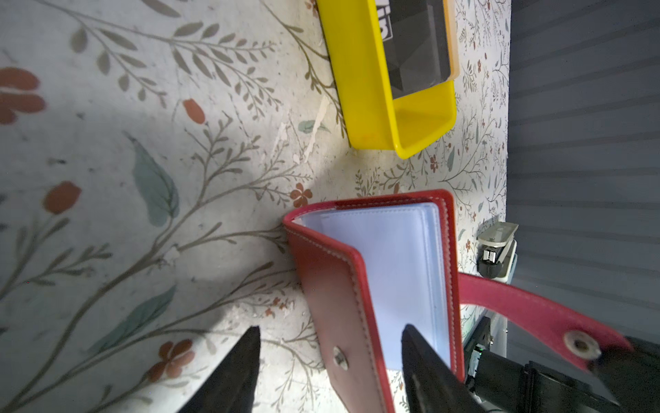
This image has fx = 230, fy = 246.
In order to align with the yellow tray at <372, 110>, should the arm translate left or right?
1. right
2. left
1

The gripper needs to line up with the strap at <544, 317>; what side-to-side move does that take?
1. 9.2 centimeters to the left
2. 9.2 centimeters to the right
2

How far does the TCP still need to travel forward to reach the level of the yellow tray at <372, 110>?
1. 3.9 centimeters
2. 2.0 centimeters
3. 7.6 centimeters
3

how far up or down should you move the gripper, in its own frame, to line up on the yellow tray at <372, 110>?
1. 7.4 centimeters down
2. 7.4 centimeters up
2

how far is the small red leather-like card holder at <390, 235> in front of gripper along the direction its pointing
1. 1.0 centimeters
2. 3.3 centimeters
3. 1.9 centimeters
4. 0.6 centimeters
2

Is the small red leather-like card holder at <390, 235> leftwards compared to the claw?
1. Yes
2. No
2

